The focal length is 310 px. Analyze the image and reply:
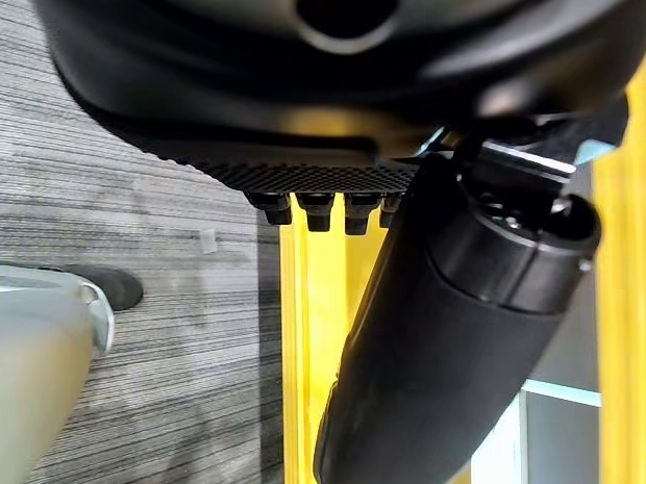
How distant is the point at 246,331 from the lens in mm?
617

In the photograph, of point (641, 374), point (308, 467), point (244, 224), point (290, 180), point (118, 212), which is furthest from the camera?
point (244, 224)

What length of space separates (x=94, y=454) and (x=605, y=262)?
67.4 centimetres

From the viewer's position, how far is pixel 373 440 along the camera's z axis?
0.083m

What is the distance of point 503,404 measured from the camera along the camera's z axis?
0.241ft

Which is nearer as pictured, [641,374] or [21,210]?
[641,374]

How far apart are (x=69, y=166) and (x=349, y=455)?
1.969 feet

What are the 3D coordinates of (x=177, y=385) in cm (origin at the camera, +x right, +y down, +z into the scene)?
(-24.8, 24.6, 54.9)

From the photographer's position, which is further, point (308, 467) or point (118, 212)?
point (118, 212)

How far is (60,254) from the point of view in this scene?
1.609ft

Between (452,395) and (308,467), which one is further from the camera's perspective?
(308,467)

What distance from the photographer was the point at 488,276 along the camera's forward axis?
0.059m

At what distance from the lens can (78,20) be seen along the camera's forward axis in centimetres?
4.3

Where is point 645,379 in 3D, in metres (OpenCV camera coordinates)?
(0.199, 0.085, 0.178)

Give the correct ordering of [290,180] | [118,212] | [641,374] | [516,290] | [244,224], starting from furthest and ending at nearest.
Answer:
1. [244,224]
2. [118,212]
3. [641,374]
4. [290,180]
5. [516,290]

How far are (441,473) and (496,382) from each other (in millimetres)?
36

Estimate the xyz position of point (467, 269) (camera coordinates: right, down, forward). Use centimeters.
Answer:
(2.9, 0.5, 6.1)

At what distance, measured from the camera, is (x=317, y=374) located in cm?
47.3

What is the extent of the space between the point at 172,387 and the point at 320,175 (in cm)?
58.9

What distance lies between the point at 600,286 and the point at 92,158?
652 millimetres

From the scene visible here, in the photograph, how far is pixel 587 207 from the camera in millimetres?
64

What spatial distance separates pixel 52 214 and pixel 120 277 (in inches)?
5.03

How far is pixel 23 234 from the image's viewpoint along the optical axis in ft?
1.553
